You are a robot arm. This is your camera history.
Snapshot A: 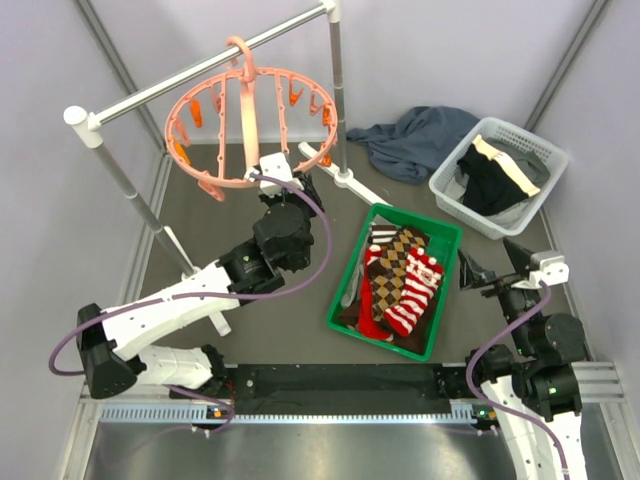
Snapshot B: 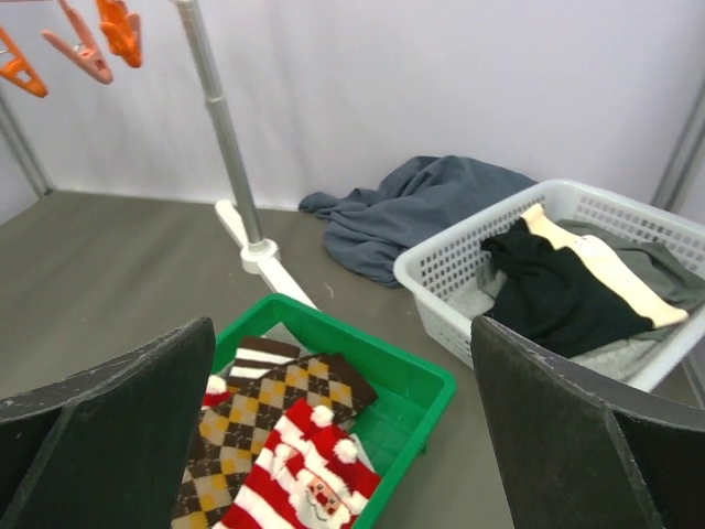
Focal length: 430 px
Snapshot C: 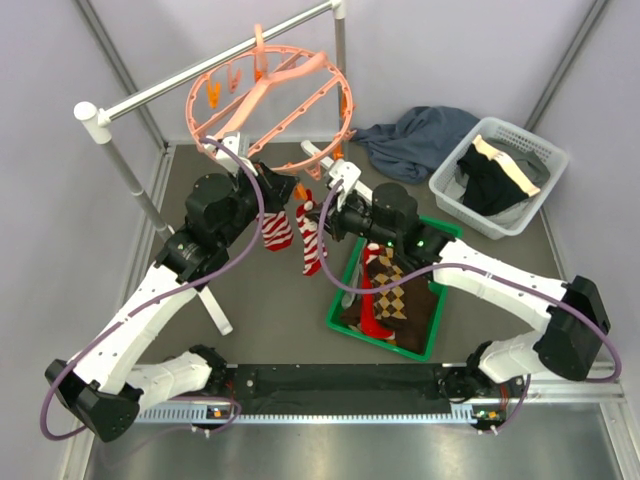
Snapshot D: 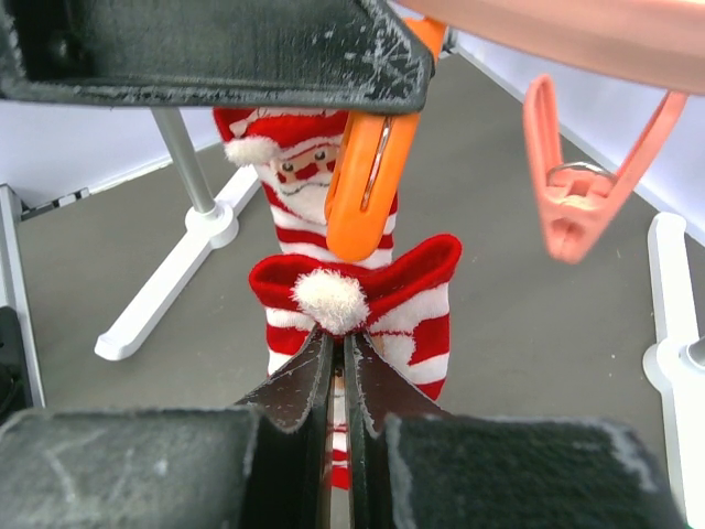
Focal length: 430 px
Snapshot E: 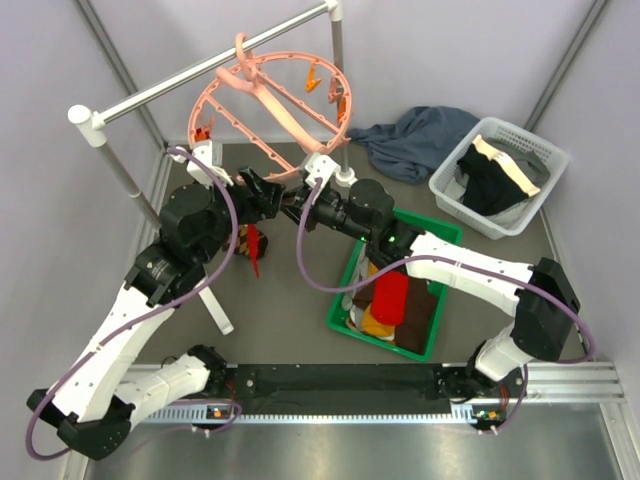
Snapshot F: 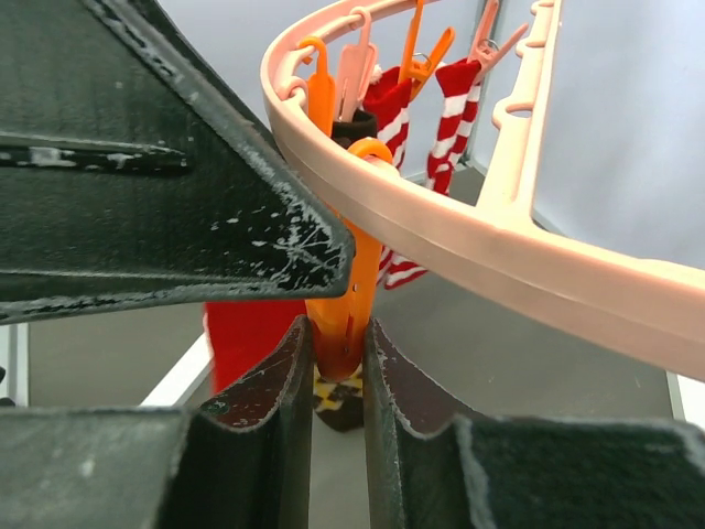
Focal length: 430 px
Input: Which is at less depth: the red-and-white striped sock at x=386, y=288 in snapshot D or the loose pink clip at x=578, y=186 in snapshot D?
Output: loose pink clip
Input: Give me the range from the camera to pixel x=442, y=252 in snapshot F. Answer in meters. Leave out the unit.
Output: 0.082
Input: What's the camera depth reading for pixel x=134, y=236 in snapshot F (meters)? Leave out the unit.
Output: 0.070
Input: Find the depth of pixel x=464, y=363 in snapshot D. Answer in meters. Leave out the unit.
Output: 0.429
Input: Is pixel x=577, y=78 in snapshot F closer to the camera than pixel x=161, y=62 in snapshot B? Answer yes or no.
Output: yes
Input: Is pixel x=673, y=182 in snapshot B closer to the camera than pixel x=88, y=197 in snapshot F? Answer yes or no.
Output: no
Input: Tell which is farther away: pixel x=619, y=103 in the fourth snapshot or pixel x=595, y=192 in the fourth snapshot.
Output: pixel x=619, y=103 in the fourth snapshot
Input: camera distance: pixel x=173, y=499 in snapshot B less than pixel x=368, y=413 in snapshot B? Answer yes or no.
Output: yes
